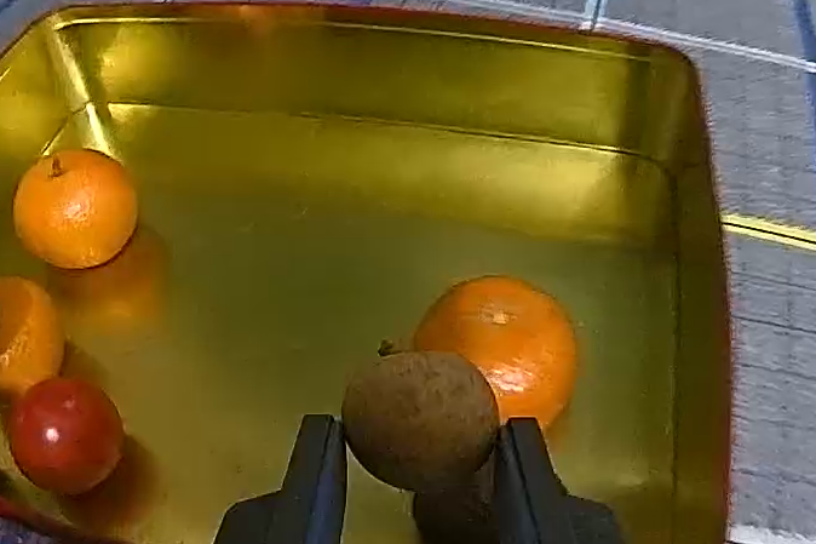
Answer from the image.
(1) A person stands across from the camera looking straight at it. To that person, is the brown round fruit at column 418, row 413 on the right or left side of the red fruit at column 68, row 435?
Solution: left
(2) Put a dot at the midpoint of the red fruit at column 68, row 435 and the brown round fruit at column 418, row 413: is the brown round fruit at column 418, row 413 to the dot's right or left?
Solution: right
